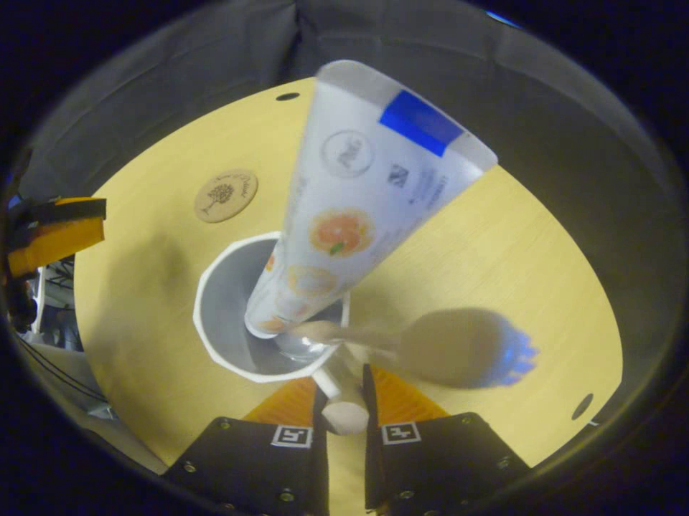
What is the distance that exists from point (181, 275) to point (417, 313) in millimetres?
287

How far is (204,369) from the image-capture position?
19.3cm

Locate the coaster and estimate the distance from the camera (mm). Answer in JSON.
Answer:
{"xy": [225, 195], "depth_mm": 312}

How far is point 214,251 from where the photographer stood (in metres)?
0.266

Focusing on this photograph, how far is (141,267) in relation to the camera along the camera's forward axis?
27.2 centimetres

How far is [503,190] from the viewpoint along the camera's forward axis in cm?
27.4

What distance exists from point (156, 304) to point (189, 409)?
0.163 meters

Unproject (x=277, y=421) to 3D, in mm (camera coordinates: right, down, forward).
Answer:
(-28, 78, 74)

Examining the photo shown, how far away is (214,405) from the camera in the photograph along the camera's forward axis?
17.1cm

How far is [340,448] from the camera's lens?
0.477 feet

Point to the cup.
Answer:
(225,301)

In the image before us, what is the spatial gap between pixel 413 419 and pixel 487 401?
155mm

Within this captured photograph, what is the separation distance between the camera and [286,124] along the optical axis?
38.0 centimetres

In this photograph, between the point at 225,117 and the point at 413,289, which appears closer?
the point at 413,289

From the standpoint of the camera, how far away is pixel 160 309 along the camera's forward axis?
0.234 m

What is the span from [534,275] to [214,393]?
382 millimetres

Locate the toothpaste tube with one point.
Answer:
(363, 201)

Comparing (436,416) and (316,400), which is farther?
(316,400)

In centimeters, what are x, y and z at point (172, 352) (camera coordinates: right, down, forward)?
(-20.6, 12.2, 20.4)

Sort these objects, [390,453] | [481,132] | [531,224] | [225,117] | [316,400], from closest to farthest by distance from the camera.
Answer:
[390,453] → [316,400] → [531,224] → [481,132] → [225,117]
